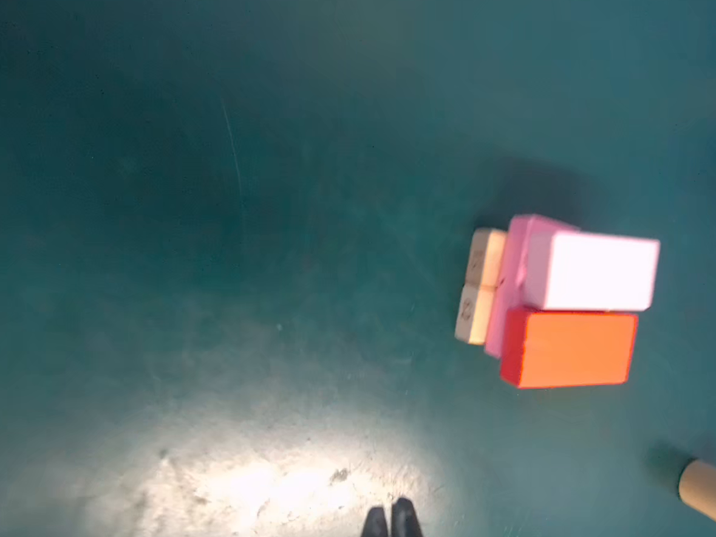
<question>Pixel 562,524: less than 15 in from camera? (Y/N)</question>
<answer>Y</answer>
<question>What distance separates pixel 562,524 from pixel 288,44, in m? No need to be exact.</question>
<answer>Straight line: 0.28 m.</answer>
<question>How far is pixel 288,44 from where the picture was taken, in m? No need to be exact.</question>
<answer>Close to 0.17 m.</answer>
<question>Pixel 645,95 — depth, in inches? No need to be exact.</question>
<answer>It's roughly 9 in from the lens.</answer>
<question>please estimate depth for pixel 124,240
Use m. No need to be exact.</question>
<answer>That's 0.16 m.</answer>
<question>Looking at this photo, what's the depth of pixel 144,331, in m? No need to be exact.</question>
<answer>About 0.16 m from the camera.</answer>
